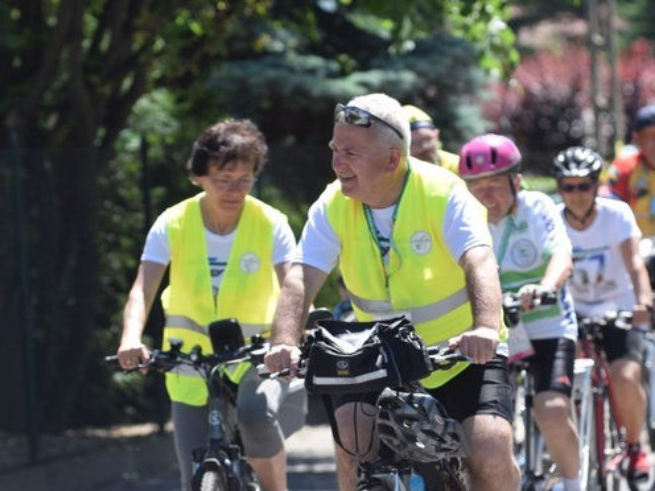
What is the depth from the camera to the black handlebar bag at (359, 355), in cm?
1170.3
